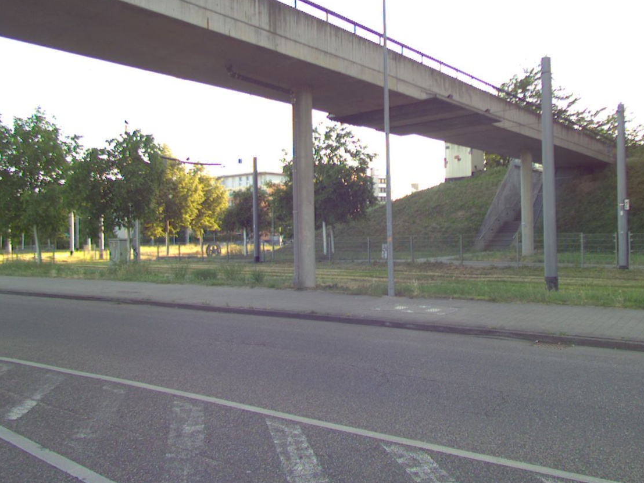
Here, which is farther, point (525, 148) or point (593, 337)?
point (525, 148)

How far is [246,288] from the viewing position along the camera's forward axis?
17.3m

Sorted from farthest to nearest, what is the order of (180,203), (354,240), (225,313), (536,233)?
(180,203), (354,240), (536,233), (225,313)

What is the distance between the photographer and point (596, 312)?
10984mm

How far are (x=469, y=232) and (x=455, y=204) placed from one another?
14.3ft

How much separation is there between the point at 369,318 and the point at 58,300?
972cm

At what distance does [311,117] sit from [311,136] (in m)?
0.58

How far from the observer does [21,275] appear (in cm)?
2505

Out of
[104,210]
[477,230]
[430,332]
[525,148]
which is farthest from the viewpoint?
[477,230]

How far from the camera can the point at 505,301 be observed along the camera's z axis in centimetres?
1283

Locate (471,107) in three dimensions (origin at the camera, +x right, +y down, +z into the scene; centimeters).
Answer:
(543, -475, 2112)

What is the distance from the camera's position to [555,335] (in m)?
8.96

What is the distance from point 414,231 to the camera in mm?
41513

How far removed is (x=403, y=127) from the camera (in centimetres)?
2394

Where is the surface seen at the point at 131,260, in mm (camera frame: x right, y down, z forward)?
(-8033, 784, 24410)

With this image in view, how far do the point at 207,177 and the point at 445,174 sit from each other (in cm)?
2567

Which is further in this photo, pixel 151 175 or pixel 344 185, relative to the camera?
pixel 344 185

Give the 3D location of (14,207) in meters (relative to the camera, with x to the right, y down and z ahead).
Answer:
(-14.54, -1.54, 27.27)

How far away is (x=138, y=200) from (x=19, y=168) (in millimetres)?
7997

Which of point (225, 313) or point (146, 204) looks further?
point (146, 204)

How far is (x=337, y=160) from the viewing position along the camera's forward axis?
35.3m

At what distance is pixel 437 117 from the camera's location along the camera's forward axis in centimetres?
2219

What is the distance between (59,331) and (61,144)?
22.4 m
